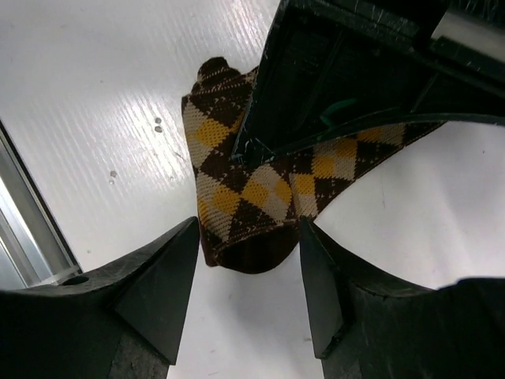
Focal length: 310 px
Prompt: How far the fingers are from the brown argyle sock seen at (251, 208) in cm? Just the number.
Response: 1.7

